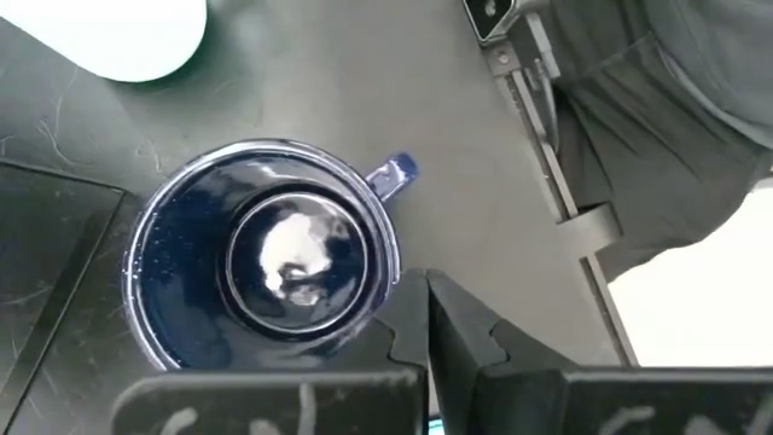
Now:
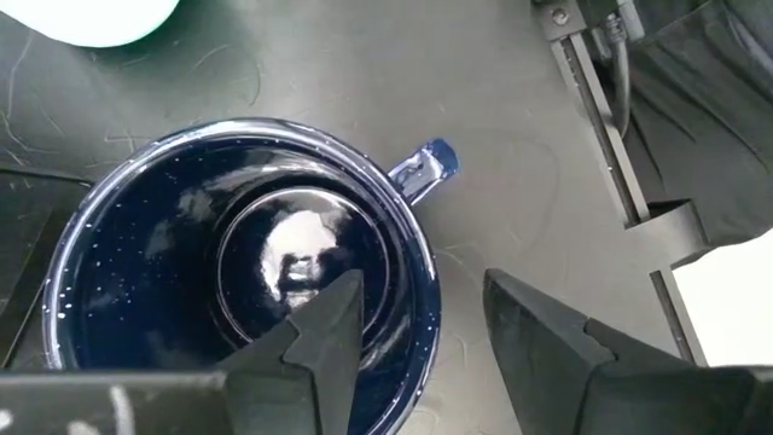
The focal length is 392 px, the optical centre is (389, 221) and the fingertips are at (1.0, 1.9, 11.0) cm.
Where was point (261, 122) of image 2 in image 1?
[269, 142]
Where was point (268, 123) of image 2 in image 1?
[274, 142]
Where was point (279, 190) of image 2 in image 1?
[278, 195]
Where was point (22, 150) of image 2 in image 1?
[66, 164]
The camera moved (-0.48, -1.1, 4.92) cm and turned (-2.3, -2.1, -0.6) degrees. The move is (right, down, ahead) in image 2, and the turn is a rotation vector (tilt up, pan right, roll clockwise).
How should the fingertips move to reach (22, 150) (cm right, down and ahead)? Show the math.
Match in image 1: (66, 164)
Lens distortion: small
With the camera's turn undone = (66, 164) rotated by (2.3, 2.1, 0.6) degrees = (88, 146)
Parallax in x = 88 - 22 = 66 px
Pixels from centre = 88 - 389 = -301 px
Depth = (focal length × move right - pixels from centre × move ahead) / parallax = (392 × (-0.48) - (-301) × 4.92) / 66 = (-188.16 - (-1480.92)) / 66 = 1292.76 / 66 = 19.6 cm
Right of the camera ≈ -18.6 cm
Down from the camera ≈ -3.6 cm
Offset = (right, down, depth) - fingertips = (-18.6, -3.6, 19.6) - (1.0, 1.9, 11.0) = (-19.6, -5.5, 8.6) cm
Between the fingers? no
